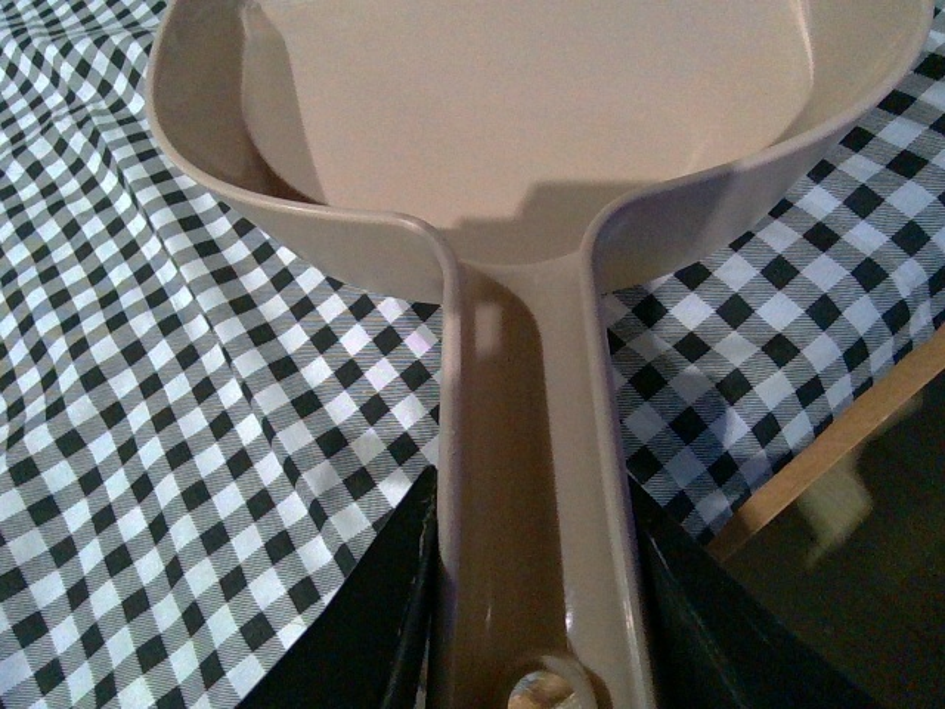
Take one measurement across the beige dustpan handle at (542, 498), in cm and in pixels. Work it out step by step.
True span ~ 7.1 cm
Endpoints: (542, 263), (542, 668)
Span in pixels = 668 - 263 = 405 px
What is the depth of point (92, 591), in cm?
22.8
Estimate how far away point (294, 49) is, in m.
0.21
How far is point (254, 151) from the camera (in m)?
0.20
